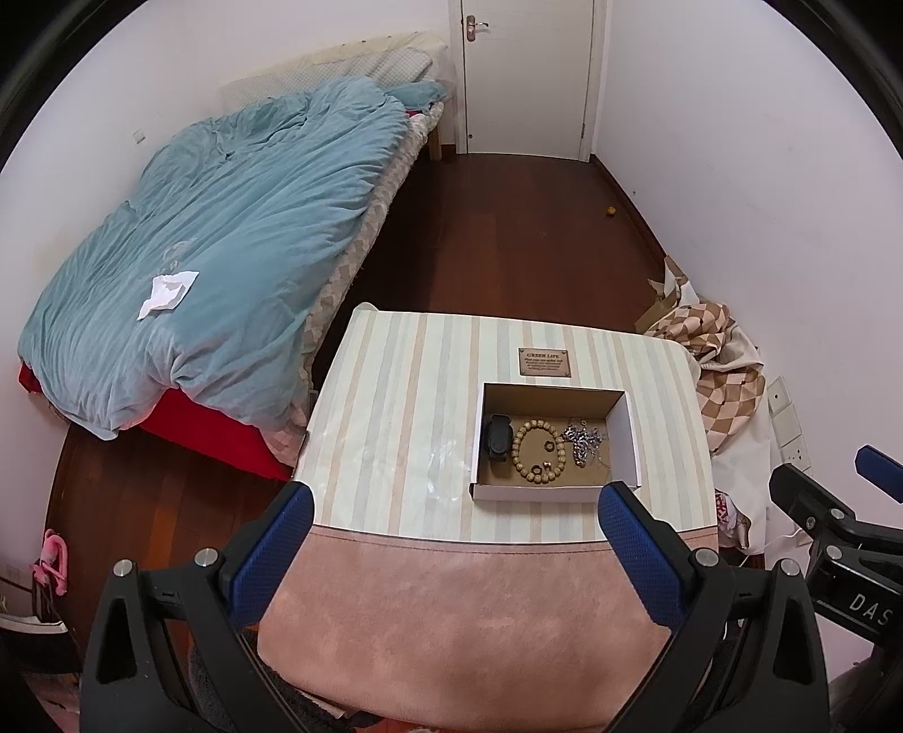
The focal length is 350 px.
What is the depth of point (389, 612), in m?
0.32
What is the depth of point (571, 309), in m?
1.17
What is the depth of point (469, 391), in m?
0.47
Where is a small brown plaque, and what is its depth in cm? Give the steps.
Pixel: (546, 361)
Edge pixels: (519, 361), (569, 364)
Apparent size = √((569 − 519)² + (364 − 361)²) = 50 px
True size ≈ 7.5 cm
Distance = focal length × true size / apparent size = 350 × 7.5 / 50 = 52.5 cm
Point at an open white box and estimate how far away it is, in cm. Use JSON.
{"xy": [556, 494], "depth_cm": 34.4}
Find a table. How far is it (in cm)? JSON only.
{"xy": [395, 406], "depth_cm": 46.2}
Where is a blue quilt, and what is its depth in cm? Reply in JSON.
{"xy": [226, 254], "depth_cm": 43.3}
